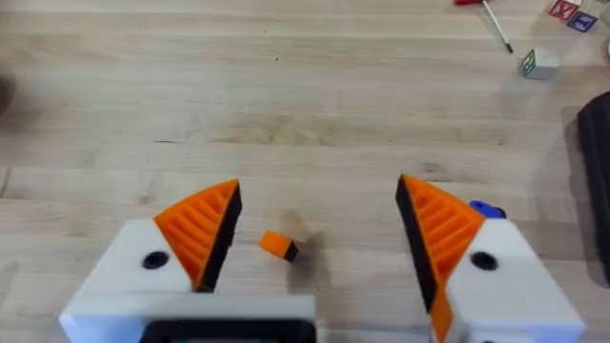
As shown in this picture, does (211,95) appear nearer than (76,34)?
Yes

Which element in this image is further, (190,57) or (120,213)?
(190,57)

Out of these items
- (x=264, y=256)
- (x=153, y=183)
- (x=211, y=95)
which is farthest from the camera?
(x=211, y=95)

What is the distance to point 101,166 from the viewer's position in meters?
0.48

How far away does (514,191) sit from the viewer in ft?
1.44

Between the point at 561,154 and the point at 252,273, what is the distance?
16.72 inches

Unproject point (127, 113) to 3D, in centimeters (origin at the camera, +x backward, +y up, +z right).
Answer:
(-50.6, 7.7, -26.4)

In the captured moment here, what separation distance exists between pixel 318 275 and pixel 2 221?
422 millimetres

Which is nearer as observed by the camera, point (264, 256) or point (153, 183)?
point (264, 256)

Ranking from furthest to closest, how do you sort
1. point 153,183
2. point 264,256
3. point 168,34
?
point 168,34
point 153,183
point 264,256

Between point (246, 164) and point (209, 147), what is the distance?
0.06 metres

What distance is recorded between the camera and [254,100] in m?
0.50

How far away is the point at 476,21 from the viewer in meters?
0.53

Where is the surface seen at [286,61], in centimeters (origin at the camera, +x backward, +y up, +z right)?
(-52.4, 15.8, -3.4)

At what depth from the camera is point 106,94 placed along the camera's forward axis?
0.52 metres

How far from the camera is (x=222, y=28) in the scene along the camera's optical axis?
21.69 inches

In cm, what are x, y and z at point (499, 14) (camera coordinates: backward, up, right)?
(-53.3, 23.3, 29.2)

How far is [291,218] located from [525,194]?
0.30 metres

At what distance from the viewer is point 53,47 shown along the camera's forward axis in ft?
1.82

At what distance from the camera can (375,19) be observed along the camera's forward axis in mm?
542

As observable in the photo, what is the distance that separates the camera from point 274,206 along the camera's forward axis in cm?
44.9

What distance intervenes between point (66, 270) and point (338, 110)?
0.41 m

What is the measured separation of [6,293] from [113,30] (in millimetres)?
404
